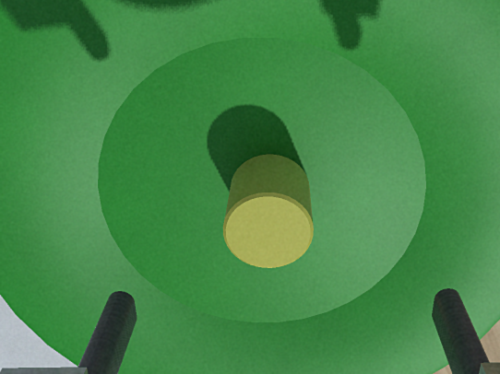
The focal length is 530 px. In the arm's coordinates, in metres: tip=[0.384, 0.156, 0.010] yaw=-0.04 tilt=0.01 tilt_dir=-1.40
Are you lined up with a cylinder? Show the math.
Cylinder: at (268, 212)
Where the gripper would land: (284, 209)
Gap right in the image: about -0.005 m
Gap up in the image: about -0.001 m
Image right, in the arm's axes = (cos(yaw), sin(yaw)) = (cos(-0.04), sin(-0.04)) = (0.999, -0.040)
Image up, in the arm's axes = (-sin(yaw), cos(yaw)) = (0.040, 0.999)
Move = gap right * image right + gap up * image up = -0.005 * (0.999, -0.040) + (-0.001) * (0.040, 0.999) = (-0.005, -0.001) m
Goal = tip + move = (0.384, 0.156) + (-0.005, -0.001) = (0.379, 0.155) m
Length of the move = sqrt((-0.005)^2 + (-0.001)^2) = 0.005 m
Lined up (within 0.02 m)? 0.005 < 0.02, so yes
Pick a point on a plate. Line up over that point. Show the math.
Plate: at (302, 79)
Where the gripper would land: (284, 209)
Gap right in the image: about 0.007 m
Gap up in the image: about 0.036 m
Image right, in the arm's axes = (cos(yaw), sin(yaw)) = (cos(-0.04), sin(-0.04)) = (0.999, -0.040)
Image up, in the arm's axes = (-sin(yaw), cos(yaw)) = (0.040, 0.999)
Move = gap right * image right + gap up * image up = 0.007 * (0.999, -0.040) + 0.036 * (0.040, 0.999) = (0.008, 0.036) m
Goal = tip + move = (0.384, 0.156) + (0.008, 0.036) = (0.392, 0.192) m
Length of the move = sqrt(0.008^2 + 0.036^2) = 0.037 m
Lined up before moving (within 0.02 m)? 0.037 >= 0.02, so no
